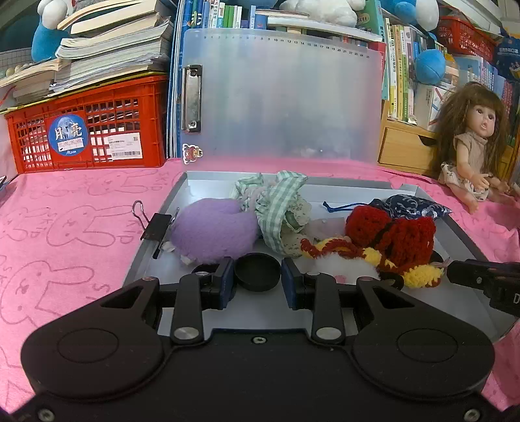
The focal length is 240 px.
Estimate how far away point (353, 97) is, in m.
0.340
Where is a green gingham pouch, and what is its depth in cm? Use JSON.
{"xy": [279, 208], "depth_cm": 17.6}
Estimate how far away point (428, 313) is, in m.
0.058
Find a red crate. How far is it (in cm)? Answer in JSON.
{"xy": [88, 130], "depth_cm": 31.5}
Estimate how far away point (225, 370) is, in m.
0.046
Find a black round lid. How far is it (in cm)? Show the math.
Location: (258, 271)
Edges: (257, 252), (257, 292)
Apparent size = 292 - 252 = 40 px
True size ≈ 2.8 cm
Distance from the camera = focal length * true size / apparent size = 240 * 2.8 / 40 = 16.8 cm
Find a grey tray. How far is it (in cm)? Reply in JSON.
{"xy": [146, 253], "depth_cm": 16.0}
